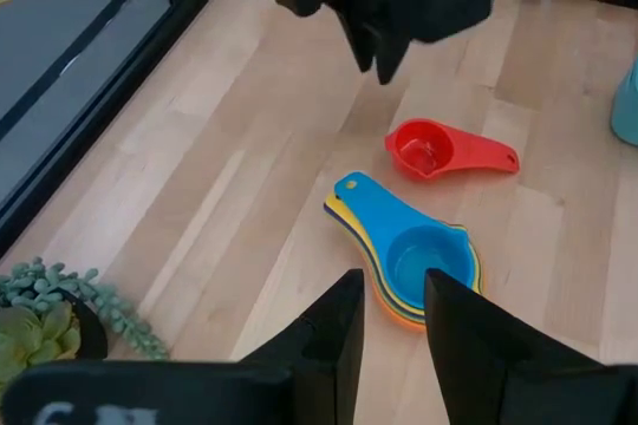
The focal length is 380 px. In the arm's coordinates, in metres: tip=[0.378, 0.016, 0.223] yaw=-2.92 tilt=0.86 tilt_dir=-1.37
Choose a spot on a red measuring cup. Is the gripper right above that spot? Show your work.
Red measuring cup: at (433, 148)
Going straight down, the gripper lands at: (363, 378)
Error right in the picture ≈ 0.070 m
Error up in the picture ≈ 0.209 m
Picture right, in the arm's axes = (cos(yaw), sin(yaw)) = (cos(-2.92), sin(-2.92)) = (-0.976, -0.220)
Picture up, in the arm's axes = (-sin(yaw), cos(yaw)) = (0.220, -0.976)
Move = error right × picture right + error up × picture up = 0.070 × (-0.976, -0.220) + 0.209 × (0.220, -0.976) = (-0.022, -0.219) m
Target = tip + move = (0.378, 0.016) + (-0.022, -0.219) = (0.356, -0.203) m
Length of the move = √((-0.022)² + (-0.219)²) = 0.220 m
Lined up (within 0.02 m)? 0.220 ≥ 0.02, so no
